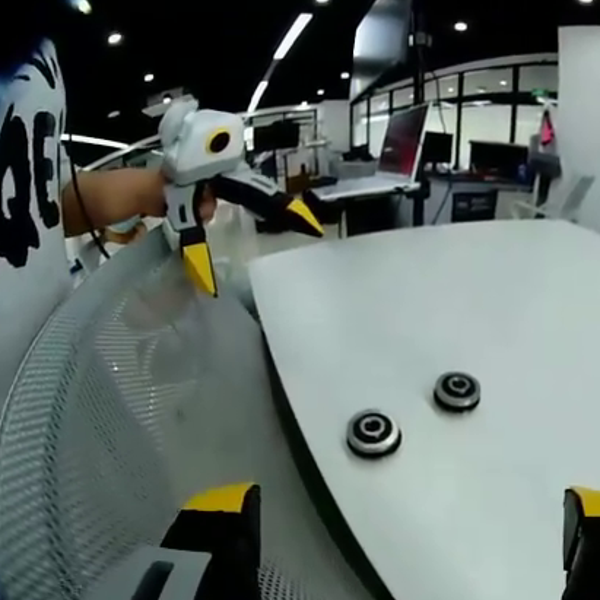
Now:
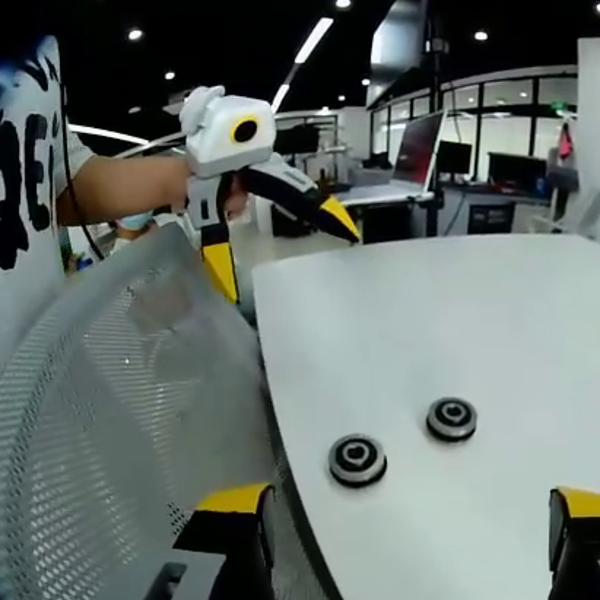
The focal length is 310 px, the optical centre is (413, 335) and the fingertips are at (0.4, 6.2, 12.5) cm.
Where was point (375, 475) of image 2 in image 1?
[391, 446]
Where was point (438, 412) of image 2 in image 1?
[445, 385]
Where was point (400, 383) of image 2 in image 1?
[401, 361]
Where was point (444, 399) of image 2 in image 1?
[449, 373]
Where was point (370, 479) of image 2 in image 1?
[386, 450]
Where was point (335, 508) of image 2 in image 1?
[355, 479]
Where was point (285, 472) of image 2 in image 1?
[302, 449]
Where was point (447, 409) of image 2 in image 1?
[452, 382]
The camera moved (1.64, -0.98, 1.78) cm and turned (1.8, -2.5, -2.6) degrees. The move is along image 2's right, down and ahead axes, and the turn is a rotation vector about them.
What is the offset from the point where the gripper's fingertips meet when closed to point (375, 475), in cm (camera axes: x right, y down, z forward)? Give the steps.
Match in image 1: (391, 446)
Lens distortion: too large to triangulate
Depth ≈ 20.3 cm
Right of the camera ≈ -2.7 cm
Down from the camera ≈ 9.9 cm
Offset = (right, down, depth) − fingertips = (-2.7, 9.9, 20.3) − (0.4, 6.2, 12.5) = (-3.1, 3.7, 7.8) cm
Between the fingers? no
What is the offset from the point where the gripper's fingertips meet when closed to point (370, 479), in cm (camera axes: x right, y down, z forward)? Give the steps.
Match in image 1: (386, 450)
Lens distortion: too large to triangulate
Depth ≈ 20.2 cm
Right of the camera ≈ -3.1 cm
Down from the camera ≈ 10.2 cm
Offset = (right, down, depth) − fingertips = (-3.1, 10.2, 20.2) − (0.4, 6.2, 12.5) = (-3.5, 4.0, 7.7) cm
Between the fingers? no
